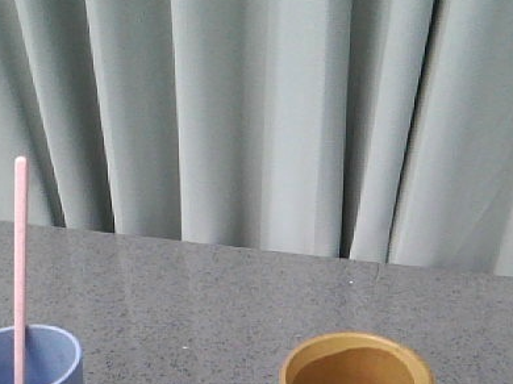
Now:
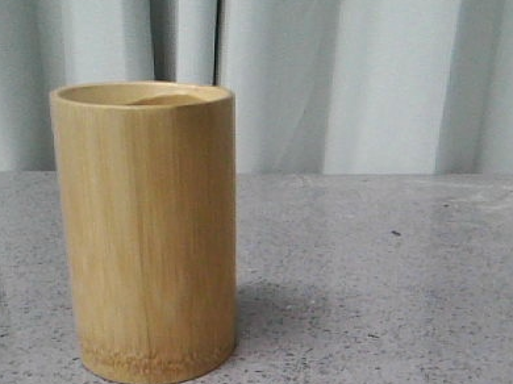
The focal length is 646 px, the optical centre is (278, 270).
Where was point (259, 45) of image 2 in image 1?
[450, 155]
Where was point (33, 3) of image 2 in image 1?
[241, 98]
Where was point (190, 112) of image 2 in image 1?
out of view
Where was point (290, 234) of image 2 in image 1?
[460, 382]
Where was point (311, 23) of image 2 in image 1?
[506, 130]
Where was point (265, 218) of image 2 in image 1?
[436, 350]
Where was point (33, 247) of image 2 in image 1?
[233, 372]
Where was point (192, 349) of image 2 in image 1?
out of view
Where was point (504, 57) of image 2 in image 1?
out of view
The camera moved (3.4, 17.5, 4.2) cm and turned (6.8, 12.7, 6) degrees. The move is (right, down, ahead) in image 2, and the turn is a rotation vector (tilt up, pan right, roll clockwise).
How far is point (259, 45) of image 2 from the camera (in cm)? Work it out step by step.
Match in image 1: (450, 155)
Lens distortion: small
Without the rotation = (450, 155) rotated by (-6.8, -12.7, -6) degrees = (293, 226)
Parallax in y = 226 - 45 = 181 px
Pixels from centre = 226 - 270 = -44 px
Depth = (focal length * move down - pixels from centre * move ahead) / parallax = (646 * 17.5 - (-44) * 4.2) / 181 = (11305 - (-184.8)) / 181 = 11489.8 / 181 = 63.5 cm
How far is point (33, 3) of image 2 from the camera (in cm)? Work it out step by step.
Match in image 1: (241, 98)
Lens distortion: small
Without the rotation = (241, 98) rotated by (-6.8, -12.7, -6) degrees = (81, 185)
Parallax in y = 185 - 3 = 182 px
Pixels from centre = 185 - 270 = -85 px
Depth = (focal length * move down - pixels from centre * move ahead) / parallax = (646 * 17.5 - (-85) * 4.2) / 182 = (11305 - (-357)) / 182 = 11662 / 182 = 64.1 cm
